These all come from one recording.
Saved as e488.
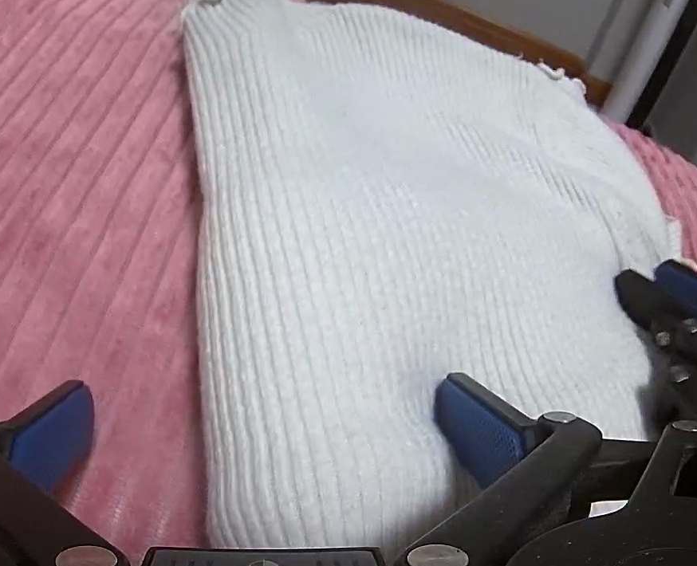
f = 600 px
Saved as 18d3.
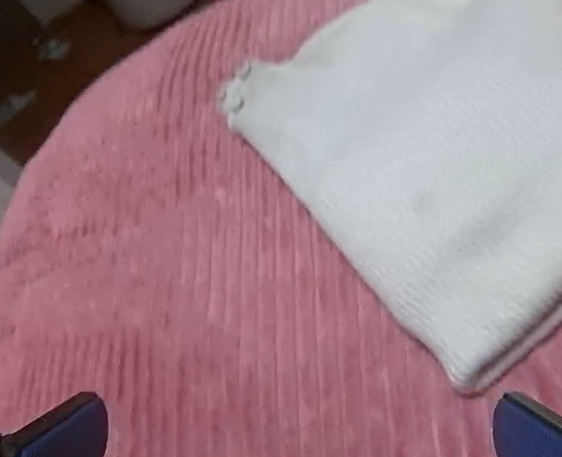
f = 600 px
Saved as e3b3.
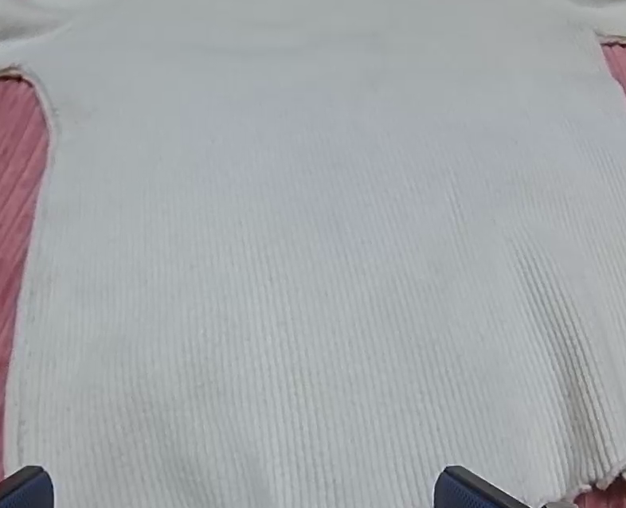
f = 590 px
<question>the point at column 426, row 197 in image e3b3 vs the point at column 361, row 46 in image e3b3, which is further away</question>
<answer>the point at column 361, row 46 in image e3b3</answer>
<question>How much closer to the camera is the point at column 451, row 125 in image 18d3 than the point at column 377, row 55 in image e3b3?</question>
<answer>9.0 cm</answer>
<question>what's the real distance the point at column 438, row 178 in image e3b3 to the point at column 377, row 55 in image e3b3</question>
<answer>approx. 11.6 cm</answer>
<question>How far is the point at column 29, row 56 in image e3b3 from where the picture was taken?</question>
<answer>approx. 39.1 cm</answer>
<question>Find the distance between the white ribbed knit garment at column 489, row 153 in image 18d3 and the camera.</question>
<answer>approx. 27.3 cm</answer>
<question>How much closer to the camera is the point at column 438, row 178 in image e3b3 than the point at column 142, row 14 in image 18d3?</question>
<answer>149.0 cm</answer>
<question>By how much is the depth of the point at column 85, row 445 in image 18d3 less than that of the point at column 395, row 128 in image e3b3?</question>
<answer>21.9 cm</answer>
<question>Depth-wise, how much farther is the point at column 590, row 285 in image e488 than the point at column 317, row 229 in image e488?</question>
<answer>approx. 4.2 cm</answer>
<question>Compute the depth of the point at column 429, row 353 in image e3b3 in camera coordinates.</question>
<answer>approx. 25.7 cm</answer>
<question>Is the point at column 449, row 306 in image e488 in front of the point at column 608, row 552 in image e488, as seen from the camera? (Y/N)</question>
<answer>N</answer>
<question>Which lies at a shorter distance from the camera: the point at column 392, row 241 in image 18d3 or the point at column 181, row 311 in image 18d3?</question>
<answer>the point at column 392, row 241 in image 18d3</answer>
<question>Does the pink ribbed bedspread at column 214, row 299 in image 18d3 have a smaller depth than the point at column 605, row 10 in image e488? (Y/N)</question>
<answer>Y</answer>
